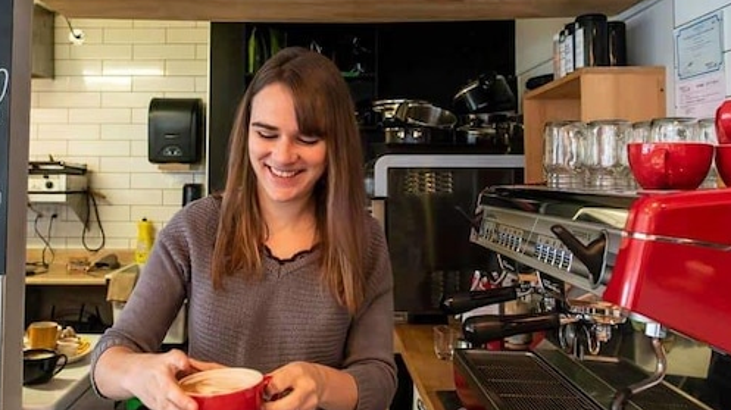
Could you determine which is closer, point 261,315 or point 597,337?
point 261,315

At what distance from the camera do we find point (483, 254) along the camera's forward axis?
7.64 feet

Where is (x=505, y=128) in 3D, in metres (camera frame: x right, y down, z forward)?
(0.53, -0.29, 2.48)

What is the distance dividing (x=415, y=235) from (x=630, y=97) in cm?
88

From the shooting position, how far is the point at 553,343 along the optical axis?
177 centimetres

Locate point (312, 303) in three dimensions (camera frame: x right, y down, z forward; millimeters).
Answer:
(-83, 153, 1014)

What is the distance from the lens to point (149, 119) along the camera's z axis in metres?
3.75

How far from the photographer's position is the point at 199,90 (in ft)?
13.1

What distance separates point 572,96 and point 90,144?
3012mm

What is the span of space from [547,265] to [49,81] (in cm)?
384

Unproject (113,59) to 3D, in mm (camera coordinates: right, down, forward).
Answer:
(-1559, -902, 3978)

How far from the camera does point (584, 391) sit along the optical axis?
1.41m

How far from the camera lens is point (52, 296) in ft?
12.6

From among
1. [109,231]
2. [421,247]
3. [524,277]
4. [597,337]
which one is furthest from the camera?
[109,231]

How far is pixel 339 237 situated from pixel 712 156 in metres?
0.55

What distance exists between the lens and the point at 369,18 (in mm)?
2012

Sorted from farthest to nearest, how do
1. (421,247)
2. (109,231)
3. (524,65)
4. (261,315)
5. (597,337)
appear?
(109,231) → (524,65) → (421,247) → (597,337) → (261,315)

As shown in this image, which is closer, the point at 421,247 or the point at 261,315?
the point at 261,315

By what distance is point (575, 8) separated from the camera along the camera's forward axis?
187 cm

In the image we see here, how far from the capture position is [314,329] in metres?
1.01

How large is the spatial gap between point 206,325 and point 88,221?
3.29m

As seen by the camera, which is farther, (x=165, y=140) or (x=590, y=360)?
(x=165, y=140)

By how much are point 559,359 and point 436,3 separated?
3.34ft
